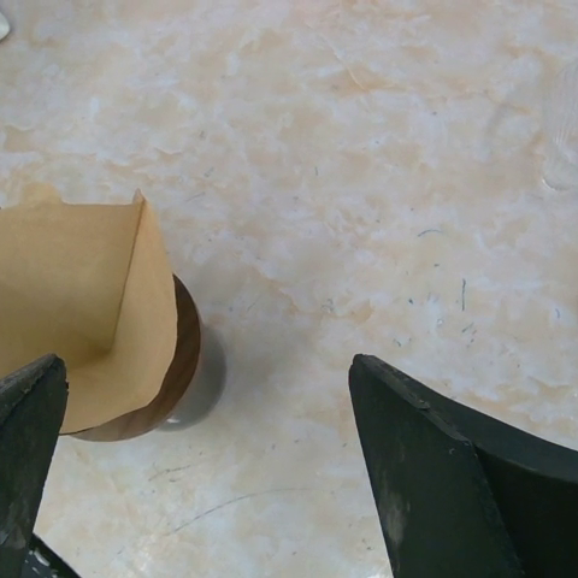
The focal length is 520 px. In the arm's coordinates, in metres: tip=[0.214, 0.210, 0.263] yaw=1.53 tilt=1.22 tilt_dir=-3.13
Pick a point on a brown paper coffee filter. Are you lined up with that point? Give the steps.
Brown paper coffee filter: pixel (48, 282)
Where the gripper would land, going straight down: (262, 434)
Error right in the image: about -0.074 m
Error up in the image: about 0.044 m
Image right, in the arm's axes = (cos(yaw), sin(yaw)) = (cos(1.53), sin(1.53)) = (0.041, 0.999)
Image up, in the arm's axes = (-sin(yaw), cos(yaw)) = (-0.999, 0.041)
Move = error right * image right + error up * image up = -0.074 * (0.041, 0.999) + 0.044 * (-0.999, 0.041) = (-0.047, -0.072) m
Target = tip + move = (0.214, 0.210) + (-0.047, -0.072) = (0.167, 0.138) m
Distance to move = sqrt((-0.047)^2 + (-0.072)^2) = 0.086 m
Lined up (within 0.02 m)? 0.086 >= 0.02, so no
